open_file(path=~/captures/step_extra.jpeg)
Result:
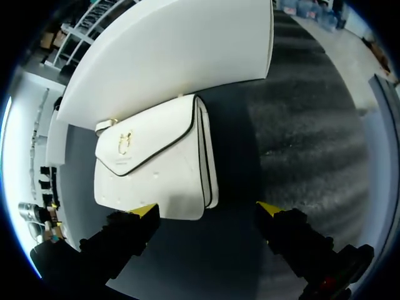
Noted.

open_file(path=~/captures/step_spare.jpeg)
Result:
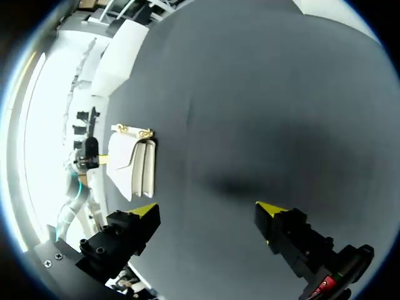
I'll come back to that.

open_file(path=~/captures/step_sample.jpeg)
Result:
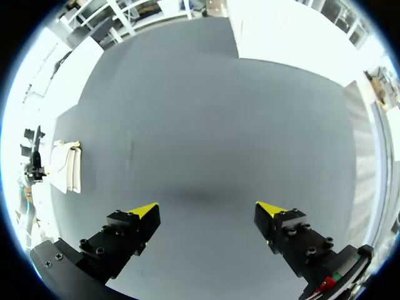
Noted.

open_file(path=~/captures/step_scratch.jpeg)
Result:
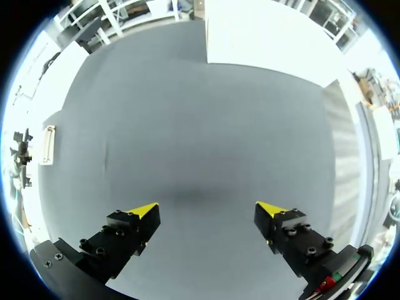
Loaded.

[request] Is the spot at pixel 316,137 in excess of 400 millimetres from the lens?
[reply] No
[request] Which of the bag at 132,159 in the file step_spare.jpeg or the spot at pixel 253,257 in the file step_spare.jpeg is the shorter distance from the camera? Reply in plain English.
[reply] Closer: the spot at pixel 253,257 in the file step_spare.jpeg
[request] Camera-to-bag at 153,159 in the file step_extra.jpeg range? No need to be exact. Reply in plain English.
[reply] Somewhere near 129 millimetres.
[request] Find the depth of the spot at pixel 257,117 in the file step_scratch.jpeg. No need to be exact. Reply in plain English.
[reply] Around 236 millimetres.
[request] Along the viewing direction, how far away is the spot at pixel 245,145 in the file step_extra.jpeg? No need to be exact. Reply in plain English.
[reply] 160 millimetres, roughly.
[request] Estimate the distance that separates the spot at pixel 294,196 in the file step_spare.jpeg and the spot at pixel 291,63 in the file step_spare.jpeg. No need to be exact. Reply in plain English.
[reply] It comes to 173 millimetres.
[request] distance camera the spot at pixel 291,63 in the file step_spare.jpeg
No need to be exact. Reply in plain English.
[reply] The spot at pixel 291,63 in the file step_spare.jpeg sits about 120 millimetres away.
